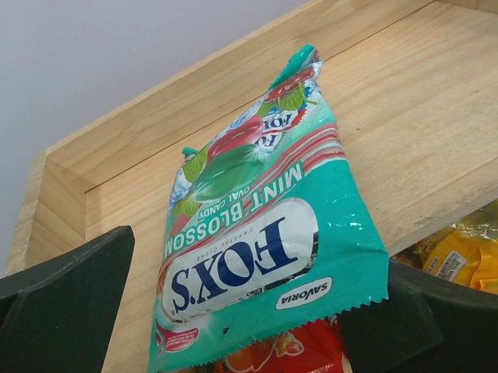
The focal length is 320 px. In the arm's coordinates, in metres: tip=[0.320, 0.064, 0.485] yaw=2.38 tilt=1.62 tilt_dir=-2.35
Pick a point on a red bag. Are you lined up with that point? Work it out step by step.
Red bag: pixel (285, 365)
Going straight down, the gripper lands at: (296, 350)
Gap right in the image ~ -0.011 m
Gap up in the image ~ -0.012 m
Image right, in the arm's axes = (cos(yaw), sin(yaw)) = (cos(2.38), sin(2.38)) = (-0.724, 0.690)
Image up, in the arm's axes = (-sin(yaw), cos(yaw)) = (-0.690, -0.724)
Move = gap right * image right + gap up * image up = -0.011 * (-0.724, 0.690) + (-0.012) * (-0.690, -0.724) = (0.016, 0.001) m
Target = tip + move = (0.320, 0.064) + (0.016, 0.001) = (0.336, 0.065) m
Length of the move = sqrt(0.016**2 + 0.001**2) = 0.016 m
Lined up (within 0.02 m)? 0.016 < 0.02, so yes
